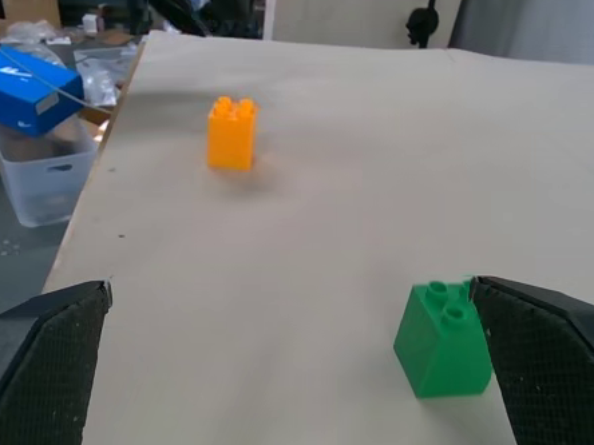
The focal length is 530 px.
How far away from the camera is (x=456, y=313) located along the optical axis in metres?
0.204

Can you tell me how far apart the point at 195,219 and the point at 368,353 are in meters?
0.133

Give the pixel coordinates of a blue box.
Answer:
(14, 86)

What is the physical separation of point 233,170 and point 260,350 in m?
0.172

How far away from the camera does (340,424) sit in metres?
0.197

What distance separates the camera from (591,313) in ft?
0.251

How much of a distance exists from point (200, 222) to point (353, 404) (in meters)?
0.147

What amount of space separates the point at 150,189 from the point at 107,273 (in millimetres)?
89

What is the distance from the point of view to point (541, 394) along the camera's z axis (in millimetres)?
80

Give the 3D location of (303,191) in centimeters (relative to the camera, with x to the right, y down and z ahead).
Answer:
(0.3, -2.0, 35.2)

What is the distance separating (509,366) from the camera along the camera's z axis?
0.090 meters

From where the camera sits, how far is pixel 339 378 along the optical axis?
0.216 metres

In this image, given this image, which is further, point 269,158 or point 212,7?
point 212,7

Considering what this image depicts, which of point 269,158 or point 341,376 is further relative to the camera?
point 269,158

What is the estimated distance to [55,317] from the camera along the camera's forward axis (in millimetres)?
74

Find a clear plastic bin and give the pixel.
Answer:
(39, 165)

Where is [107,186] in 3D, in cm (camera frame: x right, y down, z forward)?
(-12.0, -2.3, 32.9)

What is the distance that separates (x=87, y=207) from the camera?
30.7cm
